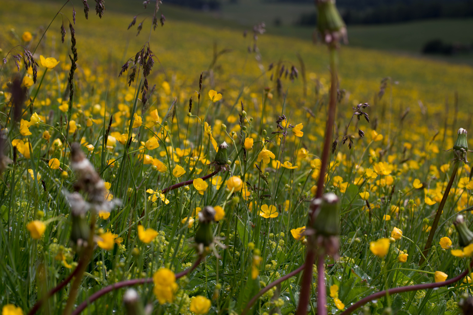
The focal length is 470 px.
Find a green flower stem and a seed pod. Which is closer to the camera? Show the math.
Green flower stem: pixel (438, 214), depth ~ 37.4 cm
Seed pod: pixel (328, 216), depth ~ 20.8 cm
Compare the depths: 20.8 < 37.4
Answer: seed pod
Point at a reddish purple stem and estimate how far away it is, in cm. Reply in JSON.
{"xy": [188, 182], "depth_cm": 33.5}
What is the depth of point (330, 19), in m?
0.21
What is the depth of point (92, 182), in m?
0.20
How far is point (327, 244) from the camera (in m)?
0.21
